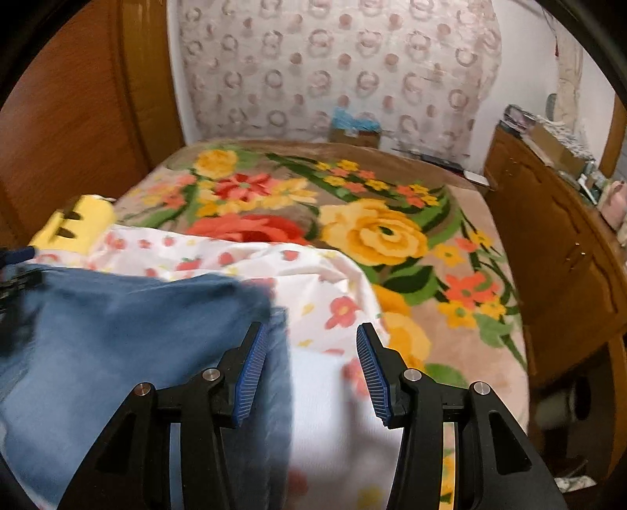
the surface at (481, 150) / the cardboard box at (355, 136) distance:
1.00 m
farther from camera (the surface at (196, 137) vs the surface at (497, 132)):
the surface at (196, 137)
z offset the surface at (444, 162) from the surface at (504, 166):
0.47 m
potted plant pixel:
not visible
